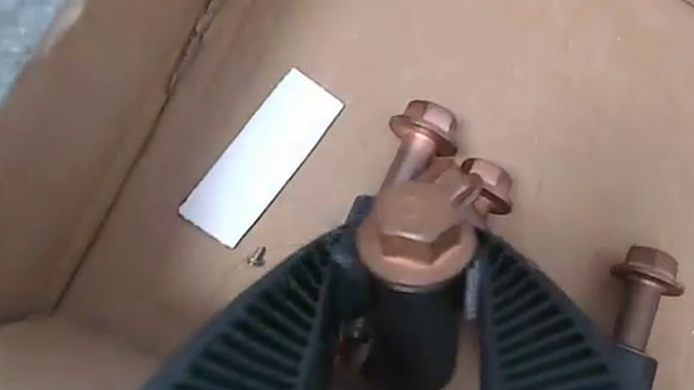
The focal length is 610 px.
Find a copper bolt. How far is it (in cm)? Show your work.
Pixel: (646, 273)
Edge pixels: (613, 331), (666, 253)
Size in pixels = √((666 - 613)² + (331 - 253)²) = 94 px
Physical size ≈ 2.8 cm
Distance from the camera = focal length × physical size / size in pixels = 610 × 2.8 / 94 = 18.2 cm
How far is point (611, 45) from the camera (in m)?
0.214
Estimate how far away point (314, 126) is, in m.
0.172
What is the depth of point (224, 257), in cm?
15.8
